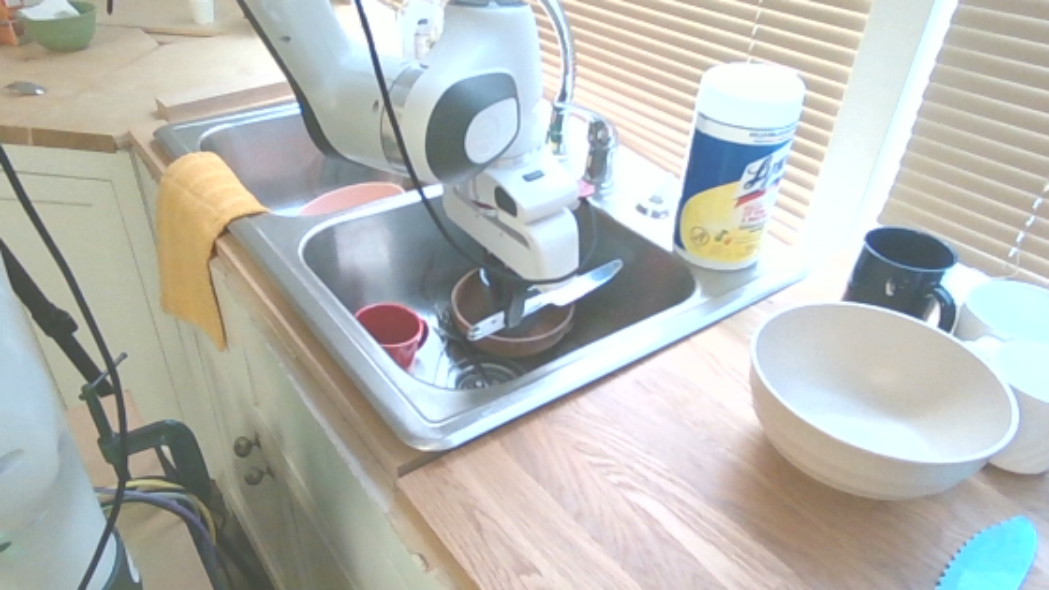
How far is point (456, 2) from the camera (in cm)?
61.7
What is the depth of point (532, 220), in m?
0.66
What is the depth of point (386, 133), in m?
0.59
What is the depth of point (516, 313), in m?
0.82
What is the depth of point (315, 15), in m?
0.57
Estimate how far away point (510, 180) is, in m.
0.67
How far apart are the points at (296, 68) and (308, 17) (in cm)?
4.1
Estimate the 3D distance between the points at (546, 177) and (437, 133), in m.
0.15
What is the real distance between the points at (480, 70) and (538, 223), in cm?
14.9
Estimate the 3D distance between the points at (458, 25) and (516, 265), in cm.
23.4
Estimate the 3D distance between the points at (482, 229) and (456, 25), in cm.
22.5
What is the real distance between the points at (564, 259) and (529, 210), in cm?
6.4
